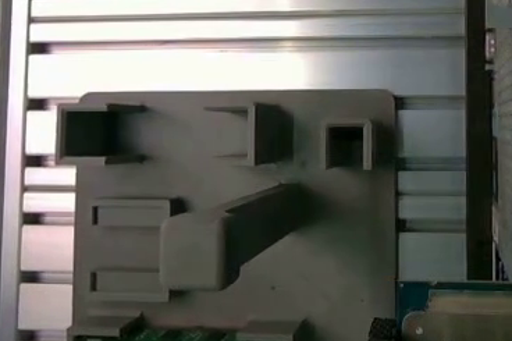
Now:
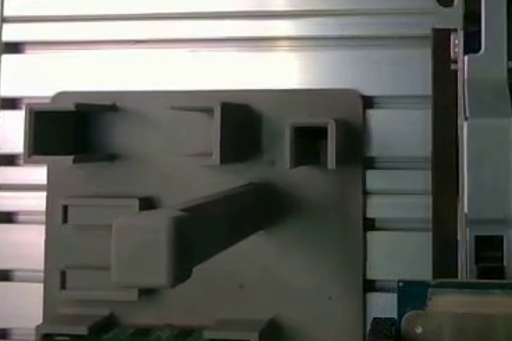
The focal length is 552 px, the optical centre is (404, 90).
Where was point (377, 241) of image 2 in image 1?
[409, 242]
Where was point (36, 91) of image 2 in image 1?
[64, 91]
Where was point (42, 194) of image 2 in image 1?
[70, 195]
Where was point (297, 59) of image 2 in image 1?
[325, 59]
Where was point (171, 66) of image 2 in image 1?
[201, 66]
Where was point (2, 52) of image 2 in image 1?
[29, 52]
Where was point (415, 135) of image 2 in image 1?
[446, 136]
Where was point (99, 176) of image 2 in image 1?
[128, 177]
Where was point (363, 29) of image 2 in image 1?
[395, 30]
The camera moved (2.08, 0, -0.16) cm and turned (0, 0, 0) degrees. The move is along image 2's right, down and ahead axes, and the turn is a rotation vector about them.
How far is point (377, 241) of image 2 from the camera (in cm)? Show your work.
Same point in image 1: (409, 242)
Lens distortion: small
Without the rotation = (409, 242) rotated by (0, 0, 0) degrees = (409, 242)
Shift in x = 409 − 377 = 32 px
Pixels from centre = 409 − 404 = 5 px
Depth = (focal length × move right − pixels from centre × move ahead) ÷ shift = (552 × 2.08 − 5 × (-0.16)) ÷ 32 = (1148.16 − (-0.8)) ÷ 32 = 1148.96 ÷ 32 = 35.9 cm
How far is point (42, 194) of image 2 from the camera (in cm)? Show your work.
Same point in image 1: (70, 195)
Lens distortion: too large to triangulate
Estimated depth ≈ 37.9 cm
